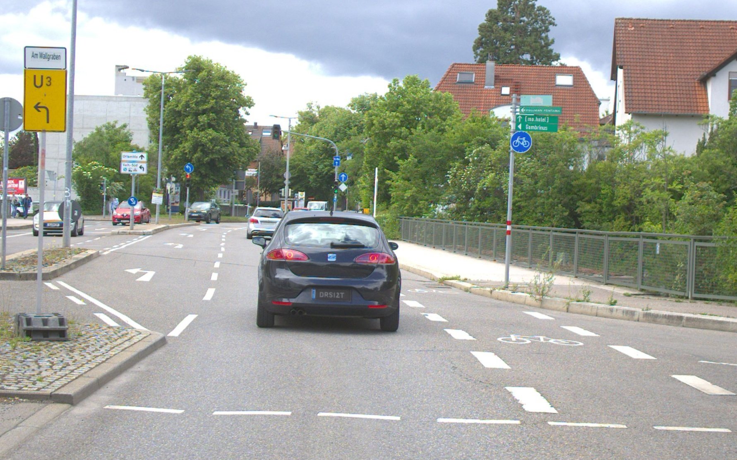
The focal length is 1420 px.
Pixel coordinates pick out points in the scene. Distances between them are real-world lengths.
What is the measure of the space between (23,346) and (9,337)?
40.8 inches

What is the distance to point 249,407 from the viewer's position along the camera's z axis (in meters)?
10.6

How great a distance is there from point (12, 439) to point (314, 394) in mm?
3054

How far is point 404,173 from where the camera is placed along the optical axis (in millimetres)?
65964

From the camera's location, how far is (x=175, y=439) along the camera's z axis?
9032 mm

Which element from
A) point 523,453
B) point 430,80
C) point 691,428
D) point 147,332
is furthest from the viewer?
point 430,80

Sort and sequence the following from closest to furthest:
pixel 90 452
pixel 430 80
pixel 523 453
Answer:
1. pixel 90 452
2. pixel 523 453
3. pixel 430 80

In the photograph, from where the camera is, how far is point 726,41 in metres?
70.8

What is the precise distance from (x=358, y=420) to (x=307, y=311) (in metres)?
6.69

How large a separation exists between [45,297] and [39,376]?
9.49m

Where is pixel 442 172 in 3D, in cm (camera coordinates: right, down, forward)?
(342, -265, 6575)

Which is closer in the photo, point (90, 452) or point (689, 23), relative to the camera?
point (90, 452)

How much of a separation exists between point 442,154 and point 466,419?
53786 millimetres

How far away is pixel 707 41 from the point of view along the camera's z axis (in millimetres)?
70778

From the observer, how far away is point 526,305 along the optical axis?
2411 centimetres

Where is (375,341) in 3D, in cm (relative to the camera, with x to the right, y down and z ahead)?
(9, 125, 1602)

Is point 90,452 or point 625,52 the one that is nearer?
point 90,452

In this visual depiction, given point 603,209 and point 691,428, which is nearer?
point 691,428

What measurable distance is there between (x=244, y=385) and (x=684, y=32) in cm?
6312

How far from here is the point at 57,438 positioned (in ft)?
29.4

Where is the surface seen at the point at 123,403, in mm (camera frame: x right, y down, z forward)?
(-1808, 1269, 10455)

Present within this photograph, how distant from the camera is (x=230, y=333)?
54.0 feet

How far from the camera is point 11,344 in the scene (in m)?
13.1
